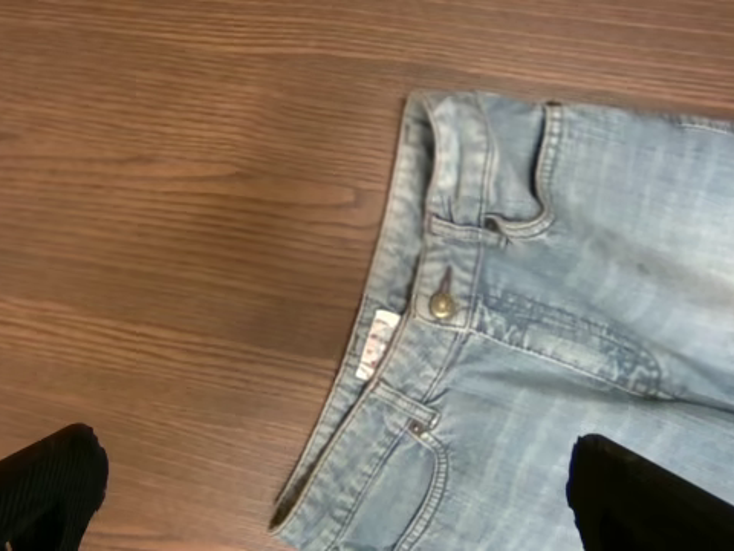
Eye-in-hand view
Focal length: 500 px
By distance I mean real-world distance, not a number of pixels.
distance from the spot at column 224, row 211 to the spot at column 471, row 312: 19 cm.
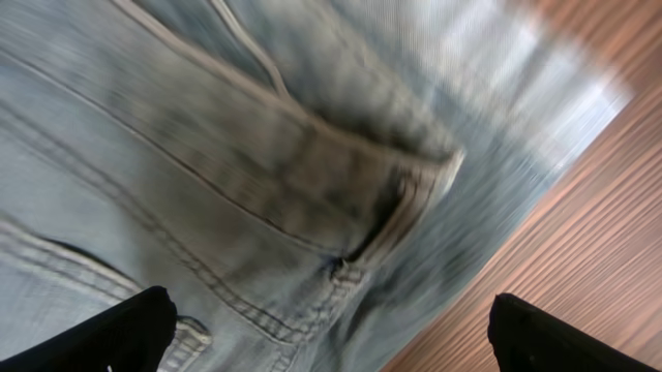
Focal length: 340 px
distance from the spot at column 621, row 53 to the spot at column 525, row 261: 10 cm.
